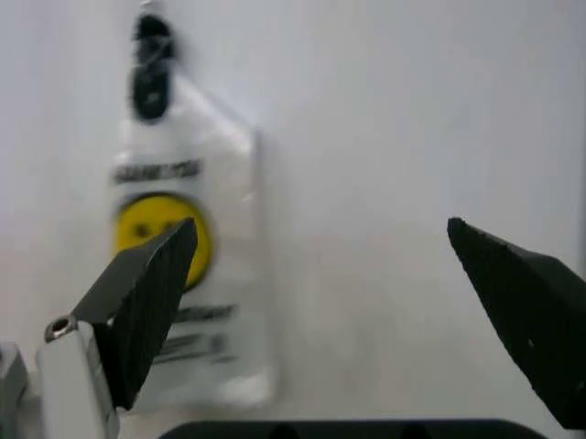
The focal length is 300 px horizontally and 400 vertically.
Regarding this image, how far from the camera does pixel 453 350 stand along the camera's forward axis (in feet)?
1.201

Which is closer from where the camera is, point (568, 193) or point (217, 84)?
point (568, 193)

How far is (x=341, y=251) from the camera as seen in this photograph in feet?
1.284

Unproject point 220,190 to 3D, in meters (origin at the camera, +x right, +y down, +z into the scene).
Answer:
(-0.096, -0.031, 0.407)

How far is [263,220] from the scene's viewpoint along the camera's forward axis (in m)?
0.408

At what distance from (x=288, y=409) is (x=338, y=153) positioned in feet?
0.971

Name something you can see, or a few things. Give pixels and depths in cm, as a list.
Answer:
- wall-hung smiley bag (229, 265): 41.9 cm

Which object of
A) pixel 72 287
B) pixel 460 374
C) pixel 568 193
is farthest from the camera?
pixel 72 287

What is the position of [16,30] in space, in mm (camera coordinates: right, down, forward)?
(-485, -253, 520)

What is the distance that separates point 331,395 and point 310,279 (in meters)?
0.133

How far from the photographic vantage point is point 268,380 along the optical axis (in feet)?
1.378

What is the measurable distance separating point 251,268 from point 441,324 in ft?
0.827

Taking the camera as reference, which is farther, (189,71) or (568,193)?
(189,71)

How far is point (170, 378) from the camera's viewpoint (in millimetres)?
430

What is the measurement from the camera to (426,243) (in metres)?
0.359

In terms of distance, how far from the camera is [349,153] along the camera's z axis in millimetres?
372

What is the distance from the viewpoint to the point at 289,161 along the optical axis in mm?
396

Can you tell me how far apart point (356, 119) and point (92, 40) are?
0.431 meters
